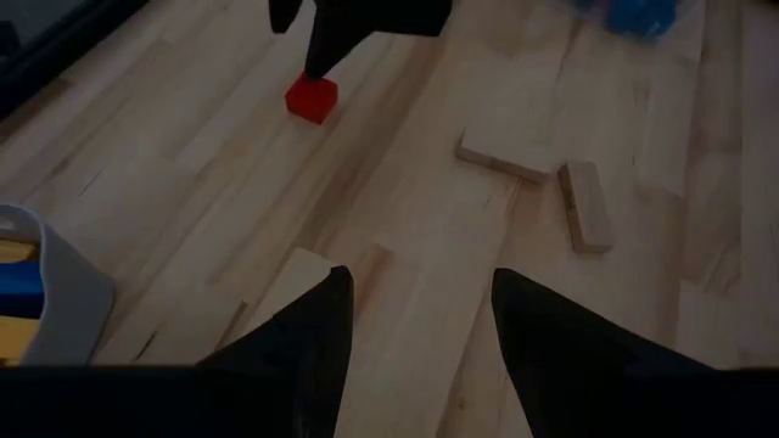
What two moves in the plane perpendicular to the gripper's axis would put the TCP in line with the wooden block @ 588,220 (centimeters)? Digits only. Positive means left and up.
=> (-14.0, -4.6)
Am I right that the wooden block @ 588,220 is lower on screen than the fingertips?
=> no
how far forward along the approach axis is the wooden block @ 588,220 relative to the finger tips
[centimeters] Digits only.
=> 18.7
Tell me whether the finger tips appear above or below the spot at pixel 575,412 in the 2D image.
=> above
